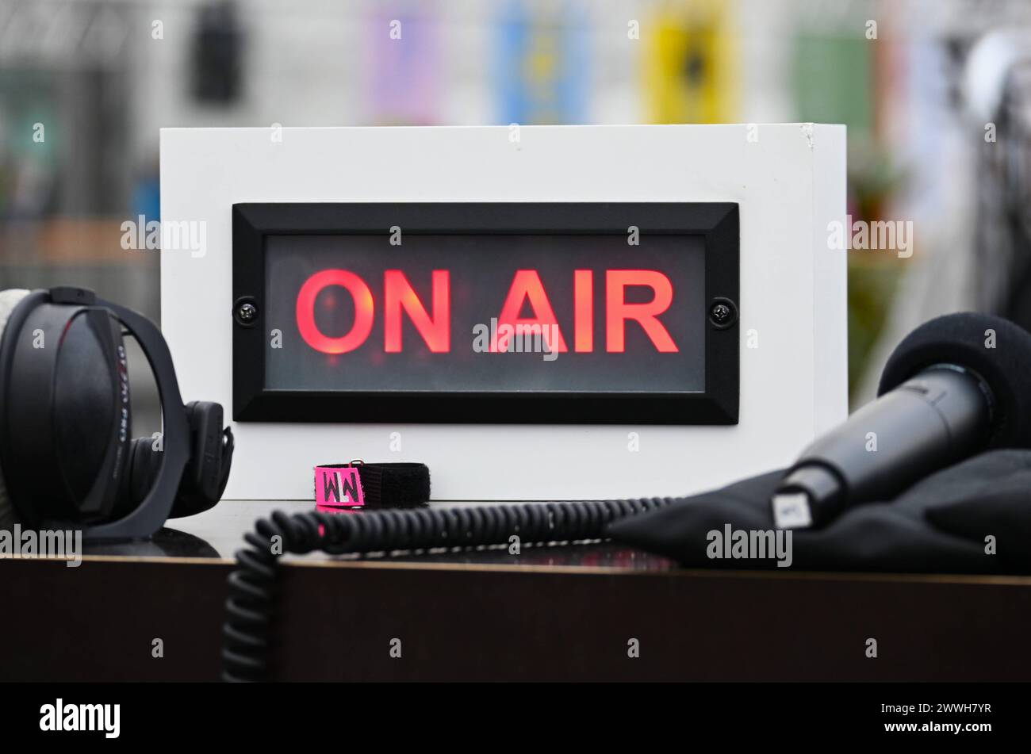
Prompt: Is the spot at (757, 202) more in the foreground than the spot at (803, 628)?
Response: no

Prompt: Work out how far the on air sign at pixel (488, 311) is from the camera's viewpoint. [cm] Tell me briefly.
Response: The camera is 92.9 cm from the on air sign at pixel (488, 311).

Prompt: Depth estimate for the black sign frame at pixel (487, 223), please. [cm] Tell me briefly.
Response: Looks like 92.9 cm.

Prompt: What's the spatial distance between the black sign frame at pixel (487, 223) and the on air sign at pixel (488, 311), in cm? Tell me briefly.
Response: My estimate is 4.0 cm.

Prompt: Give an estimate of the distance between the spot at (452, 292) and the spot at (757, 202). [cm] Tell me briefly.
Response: Close to 14.5 cm.

